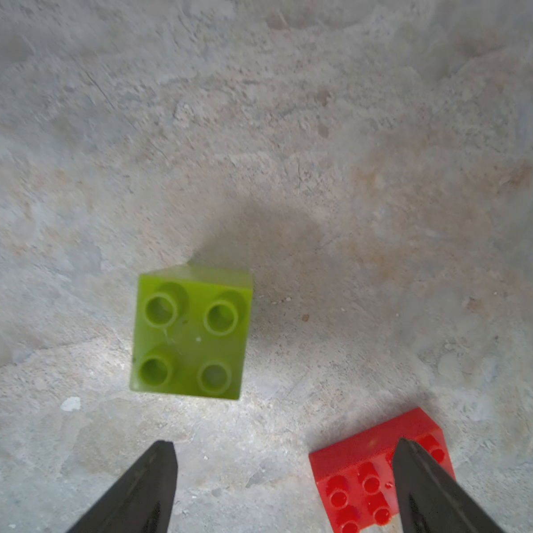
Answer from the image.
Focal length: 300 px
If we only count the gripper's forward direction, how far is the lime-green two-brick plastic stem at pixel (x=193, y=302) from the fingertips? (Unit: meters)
0.014 meters.
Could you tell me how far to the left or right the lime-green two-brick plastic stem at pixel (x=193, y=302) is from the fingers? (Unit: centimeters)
Left 2.7 centimeters.
